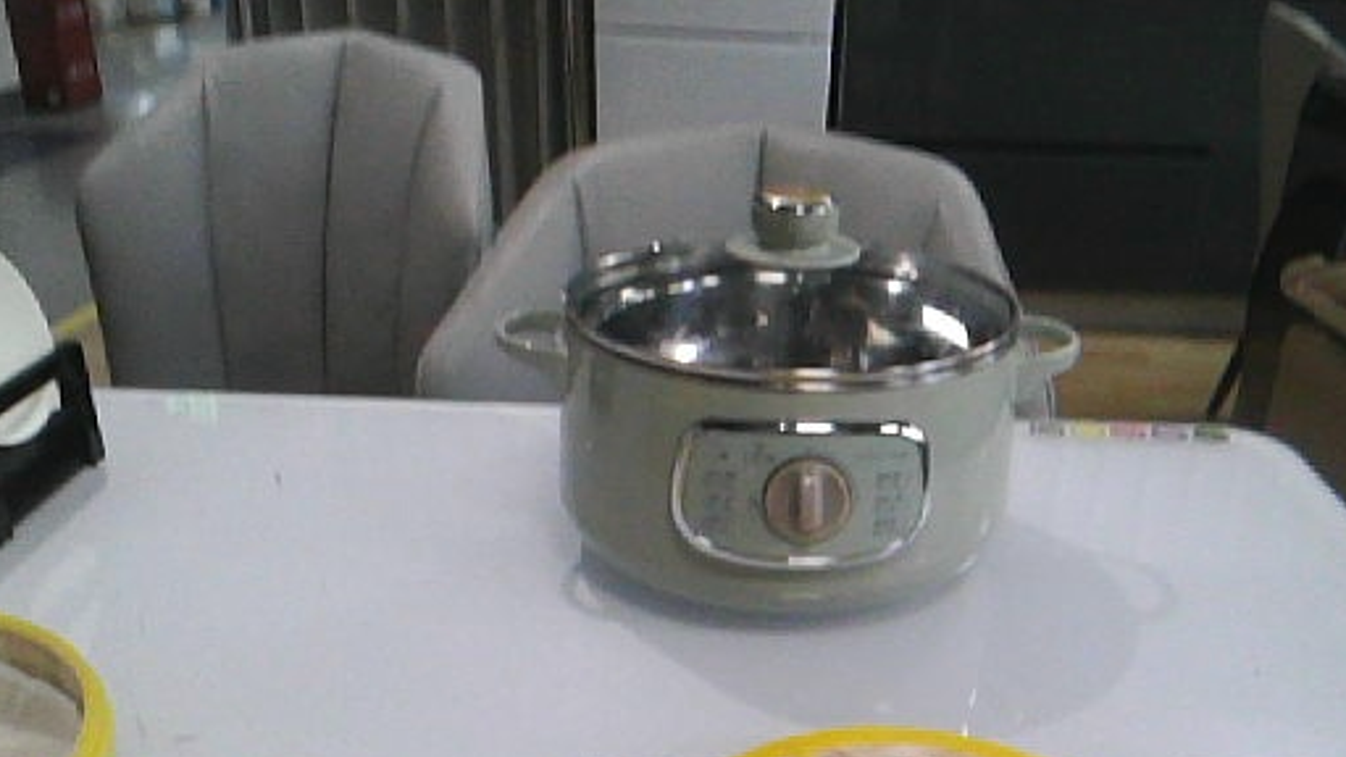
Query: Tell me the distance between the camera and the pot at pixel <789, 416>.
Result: 58.4 cm.
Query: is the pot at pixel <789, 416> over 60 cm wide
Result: No.
